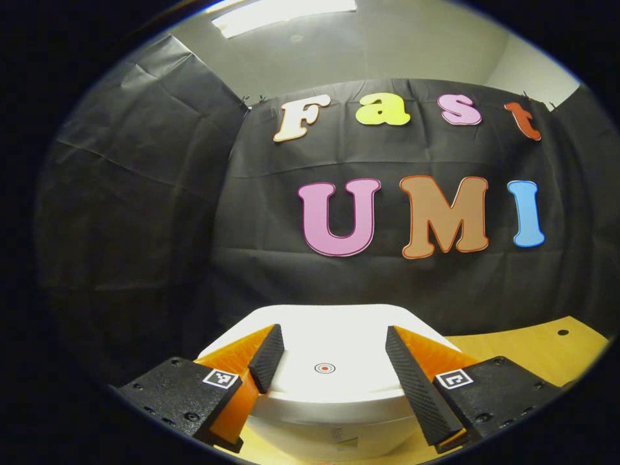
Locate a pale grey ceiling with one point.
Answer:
(414, 45)

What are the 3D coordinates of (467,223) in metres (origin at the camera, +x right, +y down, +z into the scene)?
(0.510, -0.035, 0.521)

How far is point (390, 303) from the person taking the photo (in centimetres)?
61.4

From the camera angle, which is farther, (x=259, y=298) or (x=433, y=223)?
(x=259, y=298)

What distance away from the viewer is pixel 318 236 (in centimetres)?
71.5

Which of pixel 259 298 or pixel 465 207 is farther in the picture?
pixel 259 298

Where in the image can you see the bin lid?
(324,345)

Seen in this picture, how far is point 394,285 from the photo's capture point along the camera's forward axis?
61.2cm

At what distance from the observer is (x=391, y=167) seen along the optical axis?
0.625 m

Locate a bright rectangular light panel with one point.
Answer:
(282, 11)

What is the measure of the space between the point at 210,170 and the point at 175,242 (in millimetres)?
361

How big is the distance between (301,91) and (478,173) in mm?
923

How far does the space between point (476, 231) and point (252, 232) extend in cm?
83.3

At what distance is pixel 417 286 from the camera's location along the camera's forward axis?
1.912 feet

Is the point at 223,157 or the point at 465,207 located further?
the point at 223,157

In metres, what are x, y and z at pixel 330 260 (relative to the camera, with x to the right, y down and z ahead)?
(0.069, 0.111, 0.697)

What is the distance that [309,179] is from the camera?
0.736 meters

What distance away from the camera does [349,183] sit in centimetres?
67.4

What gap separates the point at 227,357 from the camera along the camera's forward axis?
92mm

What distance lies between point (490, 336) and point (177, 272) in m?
1.109
